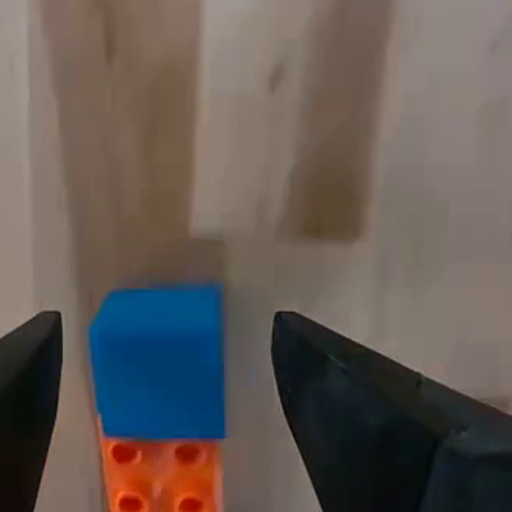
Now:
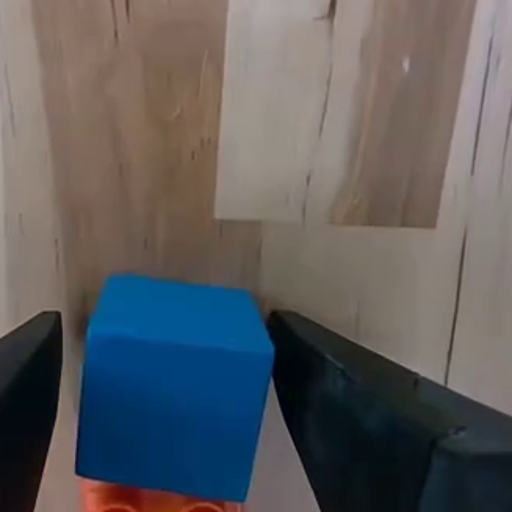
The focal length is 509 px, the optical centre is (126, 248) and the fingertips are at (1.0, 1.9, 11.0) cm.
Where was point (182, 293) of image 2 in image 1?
[163, 292]
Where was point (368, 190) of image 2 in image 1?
[308, 212]
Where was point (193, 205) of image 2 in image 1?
[173, 226]
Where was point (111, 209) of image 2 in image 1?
[112, 227]
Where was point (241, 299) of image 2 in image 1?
[208, 296]
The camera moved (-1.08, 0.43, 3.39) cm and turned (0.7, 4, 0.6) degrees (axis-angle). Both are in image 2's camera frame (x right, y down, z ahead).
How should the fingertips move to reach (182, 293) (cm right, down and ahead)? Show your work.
In image 1: (163, 292)
Lens distortion: small
Without the rotation = (163, 292) rotated by (-0.7, -4, -0.6) degrees = (128, 298)
Shift in x = 128 - 182 = -54 px
Pixels from centre = 128 - 126 = 2 px
Depth = (focal length · move right - pixels from centre · move ahead) / shift = (509 · (-1.08) - 2 · 3.39) / (-54) = (-549.72 - 6.78) / (-54) = -556.5 / (-54) = 10.3 cm
Right of the camera = (x - centre x) · depth / focal length = (182 - 126) · 10.3 / 509 = 1.1 cm
Down from the camera = (y - centre y) · depth / focal length = (293 - 248) · 10.3 / 509 = 0.9 cm
Offset = (right, down, depth) - fingertips = (1.1, 0.9, 10.3) - (1.0, 1.9, 11.0) = (0.1, -1.0, -0.7) cm
Would closing now pinch that exact spot? maybe
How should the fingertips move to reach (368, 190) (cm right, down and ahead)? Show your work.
In image 1: (308, 212)
Lens distortion: small
Without the rotation = (308, 212) rotated by (-0.7, -4, -0.6) degrees = (268, 217)
Shift in x = 268 - 368 = -100 px
Pixels from centre = 268 - 126 = 142 px
Depth = (focal length · move right - pixels from centre · move ahead) / shift = (509 · (-1.08) - 142 · 3.39) / (-100) = (-549.72 - 481.38) / (-100) = -1031.1 / (-100) = 10.3 cm
Right of the camera = (x - centre x) · depth / focal length = (368 - 126) · 10.3 / 509 = 4.9 cm
Down from the camera = (y - centre y) · depth / focal length = (190 - 248) · 10.3 / 509 = -1.2 cm
Offset = (right, down, depth) - fingertips = (4.9, -1.2, 10.3) - (1.0, 1.9, 11.0) = (3.9, -3.1, -0.7) cm
Would closing now pinch that exact spot? no
